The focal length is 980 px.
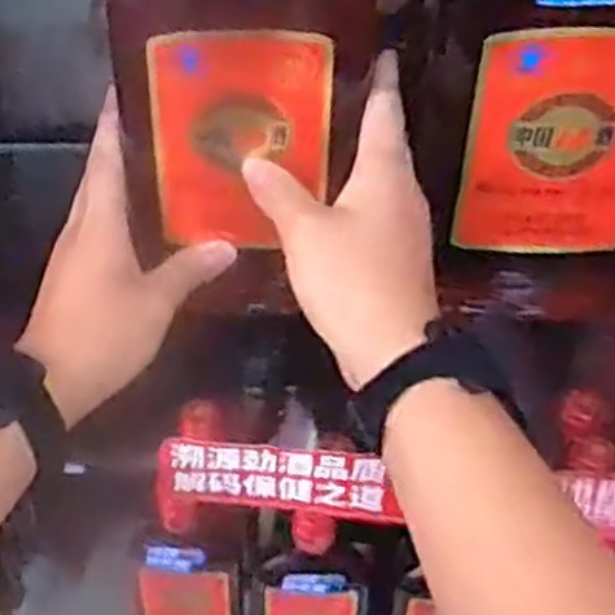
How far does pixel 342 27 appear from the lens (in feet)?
1.468

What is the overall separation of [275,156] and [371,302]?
91 mm

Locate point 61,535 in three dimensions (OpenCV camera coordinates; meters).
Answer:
(-0.222, 0.205, 0.868)

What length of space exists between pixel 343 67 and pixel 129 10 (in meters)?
0.102

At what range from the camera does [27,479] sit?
42.0 centimetres

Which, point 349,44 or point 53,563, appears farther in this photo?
point 53,563

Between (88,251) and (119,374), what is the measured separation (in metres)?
0.062

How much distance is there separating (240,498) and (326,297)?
12.7cm

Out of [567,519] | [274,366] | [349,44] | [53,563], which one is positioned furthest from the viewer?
[53,563]

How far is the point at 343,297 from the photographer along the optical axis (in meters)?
0.410

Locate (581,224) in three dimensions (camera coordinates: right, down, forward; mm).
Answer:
(130, -40, 488)

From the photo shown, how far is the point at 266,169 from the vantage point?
0.449 meters

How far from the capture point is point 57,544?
0.866 metres

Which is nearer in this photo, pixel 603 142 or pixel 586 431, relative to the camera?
pixel 603 142

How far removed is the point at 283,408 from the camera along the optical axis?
634 millimetres

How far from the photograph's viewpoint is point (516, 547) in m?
0.352

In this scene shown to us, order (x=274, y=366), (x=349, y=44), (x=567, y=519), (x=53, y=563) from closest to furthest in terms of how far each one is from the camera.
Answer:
(x=567, y=519) → (x=349, y=44) → (x=274, y=366) → (x=53, y=563)

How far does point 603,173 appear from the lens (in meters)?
0.470

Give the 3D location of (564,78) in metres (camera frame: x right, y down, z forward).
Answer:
(0.110, -0.100, 0.437)

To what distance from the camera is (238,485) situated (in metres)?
0.476

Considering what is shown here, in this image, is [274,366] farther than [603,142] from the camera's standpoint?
Yes

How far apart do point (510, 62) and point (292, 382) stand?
0.265 meters

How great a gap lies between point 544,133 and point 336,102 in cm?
9.5
